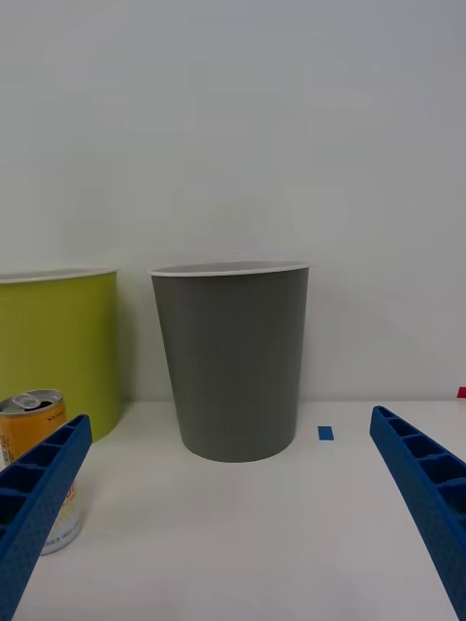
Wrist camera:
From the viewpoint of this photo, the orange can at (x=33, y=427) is 12.1 inches away.
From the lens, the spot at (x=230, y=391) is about 17.0 inches away.
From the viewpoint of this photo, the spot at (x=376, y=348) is 23.5 inches away.
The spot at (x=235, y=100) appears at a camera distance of 20.9 inches.
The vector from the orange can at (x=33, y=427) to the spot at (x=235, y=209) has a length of 15.6 inches.
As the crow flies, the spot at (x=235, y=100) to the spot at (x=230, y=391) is 15.7 inches.
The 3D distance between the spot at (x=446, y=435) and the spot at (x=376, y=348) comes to 6.1 inches.
